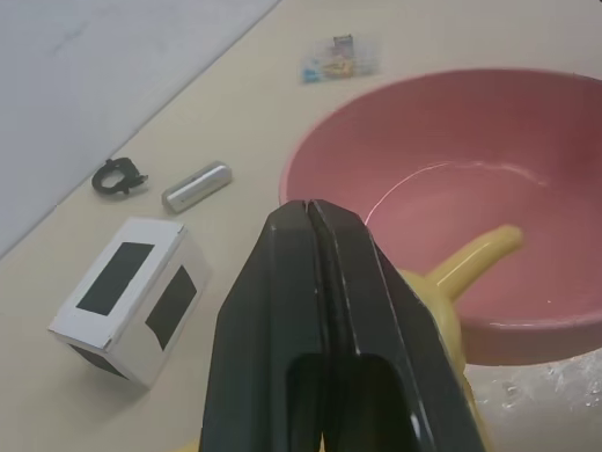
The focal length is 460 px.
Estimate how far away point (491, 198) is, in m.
0.238
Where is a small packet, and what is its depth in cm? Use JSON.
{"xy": [343, 55], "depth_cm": 59.5}
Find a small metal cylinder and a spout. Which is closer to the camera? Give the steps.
Small metal cylinder: pixel (196, 188), depth ≈ 44.8 cm
Spout: pixel (475, 256), depth ≈ 14.0 cm
Comparison: 14.0 < 44.8
Answer: spout
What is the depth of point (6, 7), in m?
0.480
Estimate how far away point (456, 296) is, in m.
0.133
